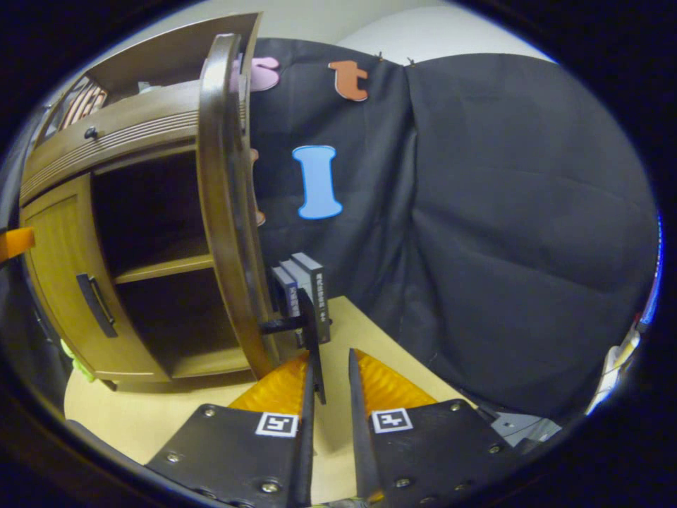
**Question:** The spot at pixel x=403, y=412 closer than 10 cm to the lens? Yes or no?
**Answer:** yes

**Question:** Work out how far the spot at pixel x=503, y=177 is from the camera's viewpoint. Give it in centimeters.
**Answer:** approx. 53.8 cm

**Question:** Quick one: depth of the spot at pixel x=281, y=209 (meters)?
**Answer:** approx. 0.769 m

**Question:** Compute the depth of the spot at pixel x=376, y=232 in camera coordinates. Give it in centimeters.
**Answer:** approx. 91.3 cm

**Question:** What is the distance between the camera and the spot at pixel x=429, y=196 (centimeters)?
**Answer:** approx. 81.4 cm

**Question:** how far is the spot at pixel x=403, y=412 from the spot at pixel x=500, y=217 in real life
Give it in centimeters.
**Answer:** approx. 74.2 cm

